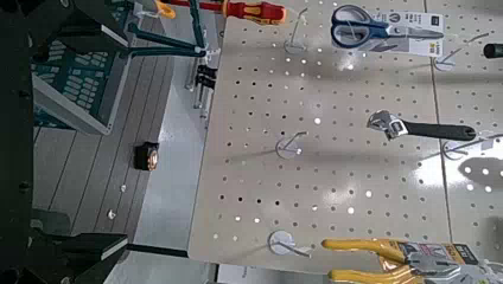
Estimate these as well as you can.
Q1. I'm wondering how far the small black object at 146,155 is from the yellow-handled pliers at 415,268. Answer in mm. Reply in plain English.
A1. I get 715 mm.

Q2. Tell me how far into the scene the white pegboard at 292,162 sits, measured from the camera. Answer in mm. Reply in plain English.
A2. Its depth is about 416 mm.

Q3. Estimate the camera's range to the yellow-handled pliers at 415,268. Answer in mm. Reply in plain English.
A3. It's 288 mm away.

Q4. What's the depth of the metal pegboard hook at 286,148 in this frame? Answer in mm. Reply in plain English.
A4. The depth is 421 mm.

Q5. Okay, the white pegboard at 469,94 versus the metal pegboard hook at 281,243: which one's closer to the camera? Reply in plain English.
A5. The metal pegboard hook, I think.

